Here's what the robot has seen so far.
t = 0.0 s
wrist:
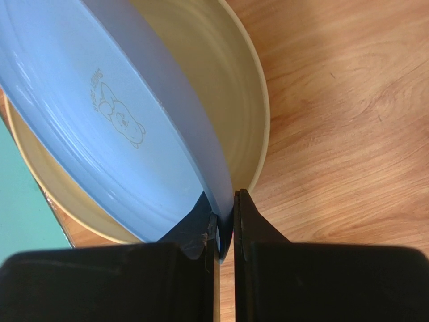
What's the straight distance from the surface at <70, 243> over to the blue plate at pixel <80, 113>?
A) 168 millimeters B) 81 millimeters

A

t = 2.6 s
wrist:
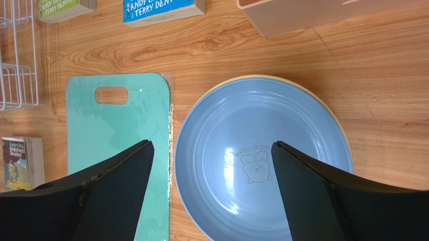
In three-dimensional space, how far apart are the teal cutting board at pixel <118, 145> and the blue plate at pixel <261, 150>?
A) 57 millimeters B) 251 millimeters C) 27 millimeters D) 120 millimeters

B

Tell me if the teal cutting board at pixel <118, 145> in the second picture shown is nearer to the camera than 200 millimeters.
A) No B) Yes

A

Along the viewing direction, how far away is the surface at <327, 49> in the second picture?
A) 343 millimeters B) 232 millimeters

B

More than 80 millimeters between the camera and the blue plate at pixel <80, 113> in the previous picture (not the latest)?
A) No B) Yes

B

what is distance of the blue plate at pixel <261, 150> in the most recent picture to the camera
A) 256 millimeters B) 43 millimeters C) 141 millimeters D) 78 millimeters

A

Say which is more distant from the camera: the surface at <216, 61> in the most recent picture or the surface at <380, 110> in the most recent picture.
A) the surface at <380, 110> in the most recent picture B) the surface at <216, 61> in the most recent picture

B

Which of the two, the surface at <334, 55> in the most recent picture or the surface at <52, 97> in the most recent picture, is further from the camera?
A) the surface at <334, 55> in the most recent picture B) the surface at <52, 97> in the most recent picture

B

